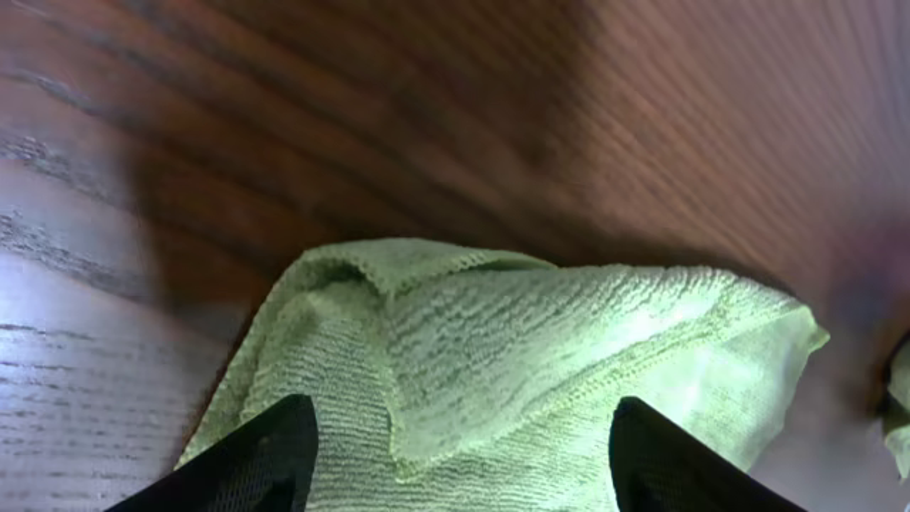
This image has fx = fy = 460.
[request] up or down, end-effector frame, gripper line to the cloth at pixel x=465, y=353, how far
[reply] Estimate: 0.2 centimeters up.
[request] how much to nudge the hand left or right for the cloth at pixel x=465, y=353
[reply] Around 0.3 centimeters to the right.
